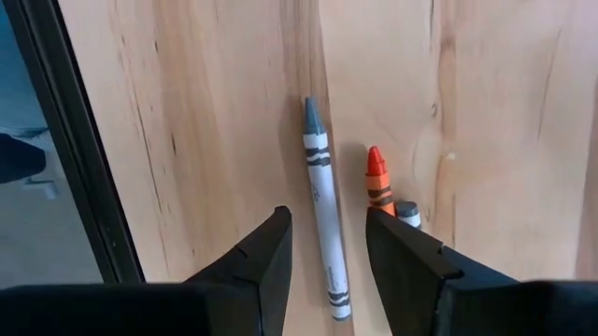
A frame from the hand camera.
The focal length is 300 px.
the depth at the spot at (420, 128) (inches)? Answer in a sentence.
It's 4.3 inches away.

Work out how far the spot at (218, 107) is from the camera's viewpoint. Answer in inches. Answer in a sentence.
I'd say 4.5 inches.

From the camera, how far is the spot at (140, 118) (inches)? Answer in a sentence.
The depth is 4.7 inches.

